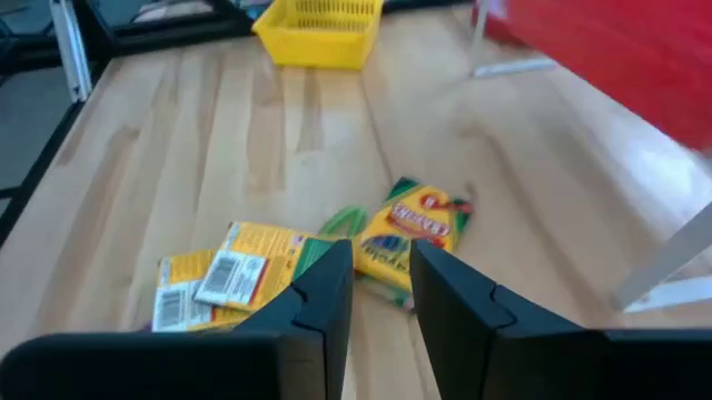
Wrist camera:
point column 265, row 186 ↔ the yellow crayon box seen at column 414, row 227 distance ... 155 mm
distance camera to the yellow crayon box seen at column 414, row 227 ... 297 mm
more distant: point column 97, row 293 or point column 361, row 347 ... Point column 97, row 293
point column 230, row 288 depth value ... 263 mm
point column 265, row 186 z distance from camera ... 359 mm
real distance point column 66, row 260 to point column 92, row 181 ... 99 mm
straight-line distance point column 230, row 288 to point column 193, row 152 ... 201 mm
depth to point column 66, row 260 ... 322 mm
